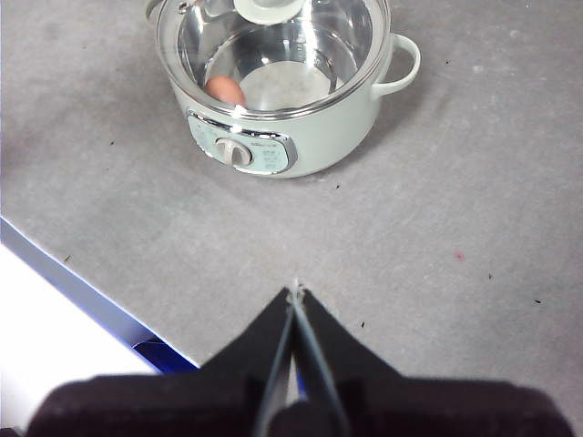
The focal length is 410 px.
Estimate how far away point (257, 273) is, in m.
0.462
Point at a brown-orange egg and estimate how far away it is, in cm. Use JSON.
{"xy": [225, 89], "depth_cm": 45.5}
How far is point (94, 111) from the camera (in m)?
0.554
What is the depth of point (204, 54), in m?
0.488
